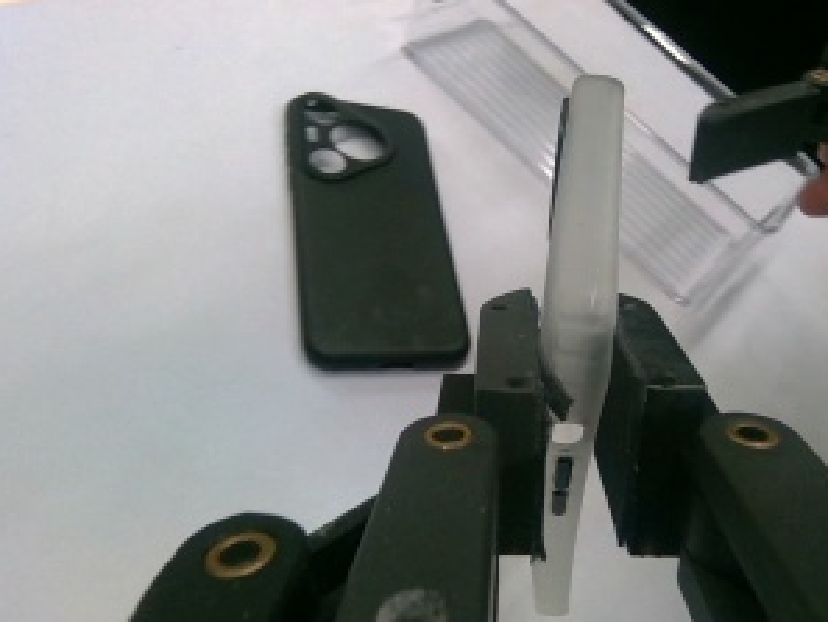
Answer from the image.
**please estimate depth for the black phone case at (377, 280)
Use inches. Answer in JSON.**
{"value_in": 11.1}

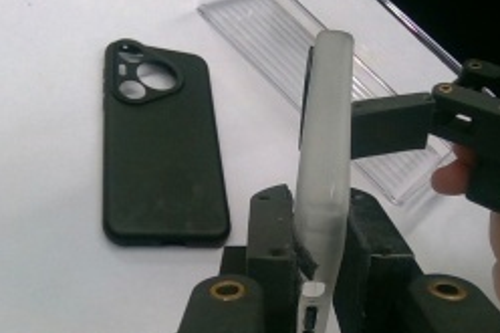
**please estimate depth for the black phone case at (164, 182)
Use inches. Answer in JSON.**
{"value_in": 10.8}

